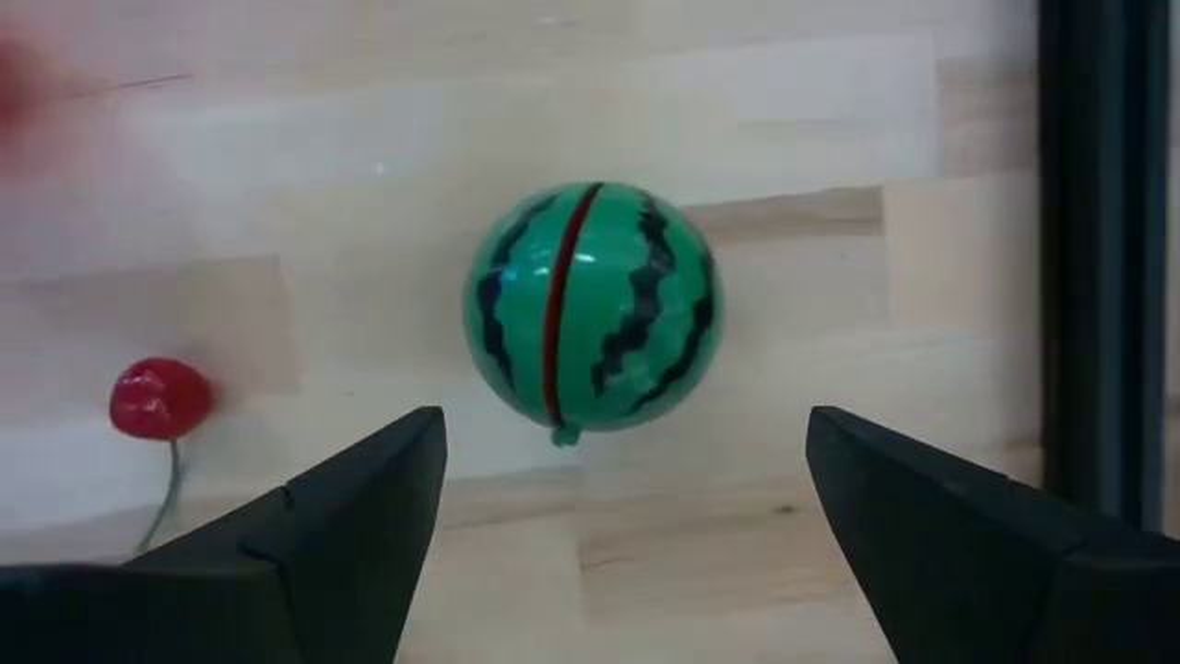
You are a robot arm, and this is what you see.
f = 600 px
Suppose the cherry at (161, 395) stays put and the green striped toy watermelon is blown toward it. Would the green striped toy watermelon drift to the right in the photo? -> No.
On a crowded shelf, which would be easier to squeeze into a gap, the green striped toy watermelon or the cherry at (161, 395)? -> The cherry.
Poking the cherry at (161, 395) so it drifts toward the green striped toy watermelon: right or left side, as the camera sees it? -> Left.
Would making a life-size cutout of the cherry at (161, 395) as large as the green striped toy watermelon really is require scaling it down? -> No.
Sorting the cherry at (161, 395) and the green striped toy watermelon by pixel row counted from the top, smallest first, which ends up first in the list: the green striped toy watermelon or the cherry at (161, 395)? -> The green striped toy watermelon.
